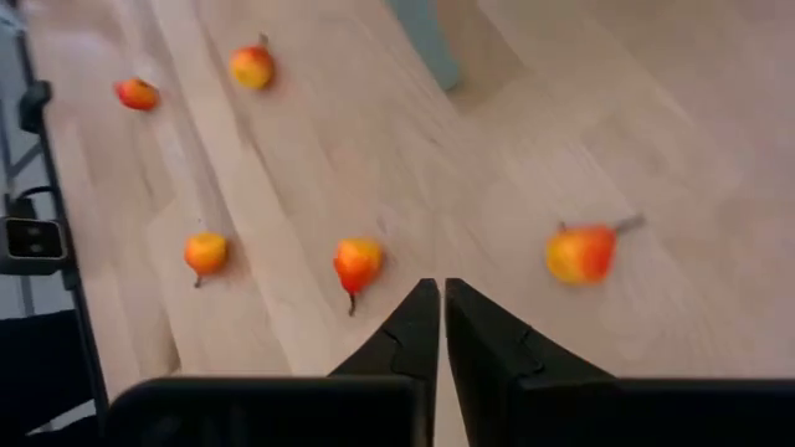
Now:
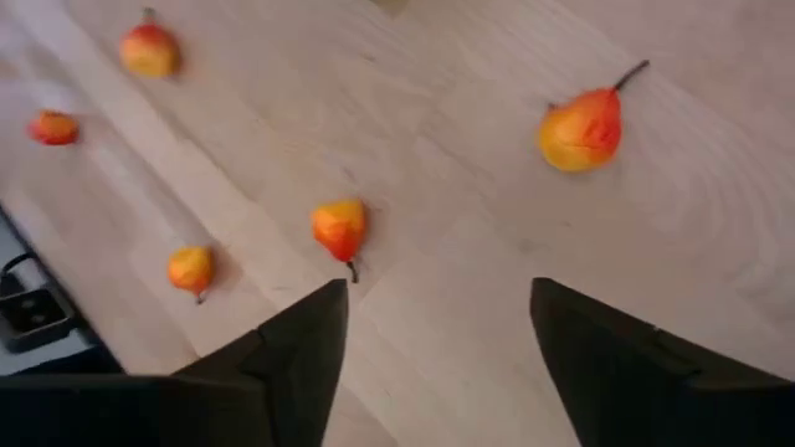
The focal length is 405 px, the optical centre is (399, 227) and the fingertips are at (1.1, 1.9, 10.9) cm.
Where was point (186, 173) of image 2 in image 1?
[237, 172]
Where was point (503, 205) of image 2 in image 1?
[501, 292]
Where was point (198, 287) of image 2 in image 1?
[203, 271]
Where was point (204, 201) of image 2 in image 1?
[242, 200]
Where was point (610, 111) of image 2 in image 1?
[607, 245]
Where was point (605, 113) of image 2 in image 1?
[602, 245]
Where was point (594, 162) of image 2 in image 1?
[584, 279]
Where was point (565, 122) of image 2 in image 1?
[570, 242]
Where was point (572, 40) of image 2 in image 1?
[591, 182]
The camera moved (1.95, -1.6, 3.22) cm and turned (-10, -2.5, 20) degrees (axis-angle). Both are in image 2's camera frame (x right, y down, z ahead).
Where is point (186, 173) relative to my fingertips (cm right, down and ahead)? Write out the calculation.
In image 1: (237, 172)
Lens distortion: small
With the camera's turn undone = (237, 172) rotated by (10, 2.5, -20) degrees = (232, 158)
Disparity in x = 232 − 186 = 46 px
Pixels from centre = 232 − 399 = -167 px
Depth = (focal length × move right − pixels from centre × move ahead) ÷ disparity = (405 × 1.95 − (-167) × 3.22) ÷ 46 = (789.75 − (-537.74)) ÷ 46 = 1327.49 ÷ 46 = 28.9 cm
Right of the camera = (x − centre x) × depth ÷ focal length = (186 − 399) × 28.9 ÷ 405 = -15.2 cm
Down from the camera = (y − centre y) × depth ÷ focal length = (173 − 227) × 28.9 ÷ 405 = -3.9 cm
Offset = (right, down, depth) − fingertips = (-15.2, -3.9, 28.9) − (1.1, 1.9, 10.9) = (-16.3, -5.8, 18.0) cm
Between the fingers? no
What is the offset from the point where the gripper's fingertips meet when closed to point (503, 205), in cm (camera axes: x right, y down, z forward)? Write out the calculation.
In image 1: (501, 292)
Lens distortion: small
With the camera's turn undone = (501, 292) rotated by (10, 2.5, -20) degrees = (523, 180)
Disparity in y = 180 − 205 = -25 px
Pixels from centre = 180 − 227 = -47 px
Depth = (focal length × move down − pixels from centre × move ahead) ÷ disparity = (405 × (-1.6) − (-47) × 3.22) ÷ (-25) = (-648 − (-151.34)) ÷ (-25) = -496.66 ÷ (-25) = 19.9 cm
Right of the camera = (x − centre x) × depth ÷ focal length = (503 − 399) × 19.9 ÷ 405 = 5.1 cm
Down from the camera = (y − centre y) × depth ÷ focal length = (205 − 227) × 19.9 ÷ 405 = -1.1 cm
Offset = (right, down, depth) − fingertips = (5.1, -1.1, 19.9) − (1.1, 1.9, 10.9) = (4.0, -3.0, 9.0) cm
Between the fingers? no
